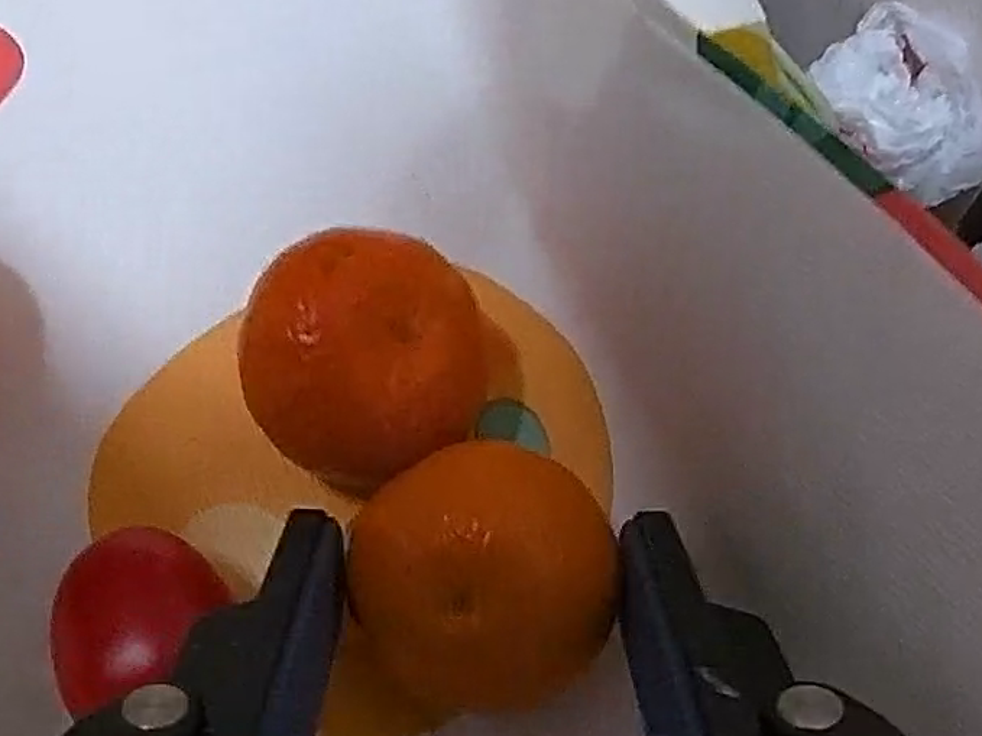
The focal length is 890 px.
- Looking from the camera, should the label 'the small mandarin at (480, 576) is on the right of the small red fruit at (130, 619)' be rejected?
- no
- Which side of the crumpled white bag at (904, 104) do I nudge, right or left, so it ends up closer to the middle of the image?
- right
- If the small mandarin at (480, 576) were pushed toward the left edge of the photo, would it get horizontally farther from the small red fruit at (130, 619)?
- no
